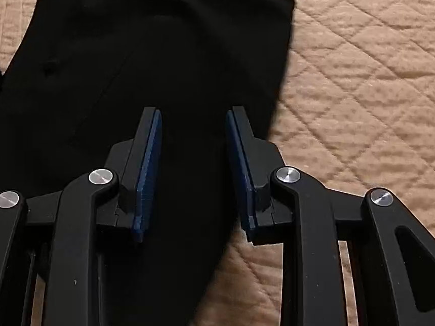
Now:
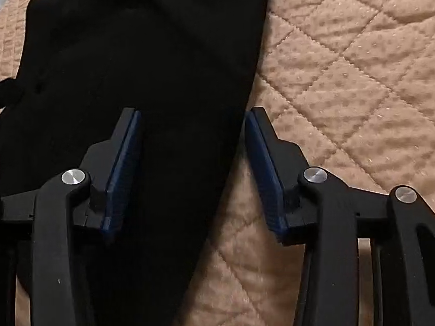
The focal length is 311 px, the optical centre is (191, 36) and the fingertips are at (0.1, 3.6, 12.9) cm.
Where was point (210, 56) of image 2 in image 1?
[242, 73]
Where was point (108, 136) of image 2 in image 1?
[132, 135]
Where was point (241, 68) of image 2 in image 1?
[269, 90]
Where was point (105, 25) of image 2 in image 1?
[135, 23]
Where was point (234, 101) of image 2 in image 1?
[259, 118]
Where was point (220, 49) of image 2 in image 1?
[251, 70]
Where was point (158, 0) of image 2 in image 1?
[195, 13]
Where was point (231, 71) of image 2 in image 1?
[262, 91]
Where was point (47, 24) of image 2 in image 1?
[63, 9]
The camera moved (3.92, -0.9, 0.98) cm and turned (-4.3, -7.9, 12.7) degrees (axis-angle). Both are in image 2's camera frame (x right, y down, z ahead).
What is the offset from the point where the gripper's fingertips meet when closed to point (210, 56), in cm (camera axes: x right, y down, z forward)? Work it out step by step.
Same point in image 1: (242, 73)
Lens distortion: small
Without the rotation = (242, 73) rotated by (4.3, 7.9, -12.7) degrees = (291, 33)
Parallax in x = 291 − 210 = 81 px
Pixels from centre = 291 − 191 = 100 px
Depth = (focal length × move right − pixels from centre × move ahead) ÷ parallax = (311 × 3.92 − 100 × 0.98) ÷ 81 = (1219.12 − 98) ÷ 81 = 1121.12 ÷ 81 = 13.8 cm
Right of the camera = (x − centre x) × depth ÷ focal length = (210 − 191) × 13.8 ÷ 311 = 0.8 cm
Down from the camera = (y − centre y) × depth ÷ focal length = (56 − 36) × 13.8 ÷ 311 = 0.9 cm
From the fingertips = (right, down, depth) − fingertips = (0.8, 0.9, 13.8) − (0.1, 3.6, 12.9) = (0.7, -2.7, 0.9) cm
Would closing now pinch that exact spot? no
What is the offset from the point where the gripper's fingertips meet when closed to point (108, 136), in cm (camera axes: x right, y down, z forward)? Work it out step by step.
Same point in image 1: (132, 135)
Lens distortion: small
Without the rotation = (132, 135) rotated by (4.3, 7.9, -12.7) degrees = (196, 114)
Parallax in x = 196 − 108 = 88 px
Pixels from centre = 196 − 191 = 5 px
Depth = (focal length × move right − pixels from centre × move ahead) ÷ parallax = (311 × 3.92 − 5 × 0.98) ÷ 88 = (1219.12 − 4.9) ÷ 88 = 1214.22 ÷ 88 = 13.8 cm
Right of the camera ≈ -3.9 cm
Down from the camera ≈ 4.8 cm
From the fingertips = (right, down, depth) − fingertips = (-3.9, 4.8, 13.8) − (0.1, 3.6, 12.9) = (-4.0, 1.2, 0.9) cm
Would closing now pinch that exact spot? maybe
